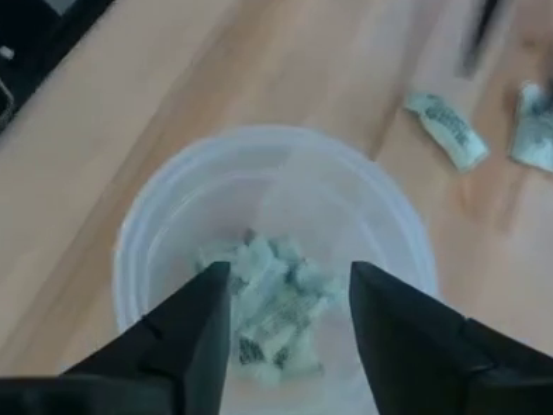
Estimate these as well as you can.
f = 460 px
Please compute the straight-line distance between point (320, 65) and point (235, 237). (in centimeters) roughly 13.7 cm
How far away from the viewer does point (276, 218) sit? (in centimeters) Somewhere near 20.5 cm.
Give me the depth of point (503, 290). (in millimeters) It's about 252 mm away.
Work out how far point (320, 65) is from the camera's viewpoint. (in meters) Point (320, 65) sits about 0.287 m away.
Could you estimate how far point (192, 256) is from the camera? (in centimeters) I'd estimate 20.1 cm.
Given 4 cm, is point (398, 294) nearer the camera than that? no
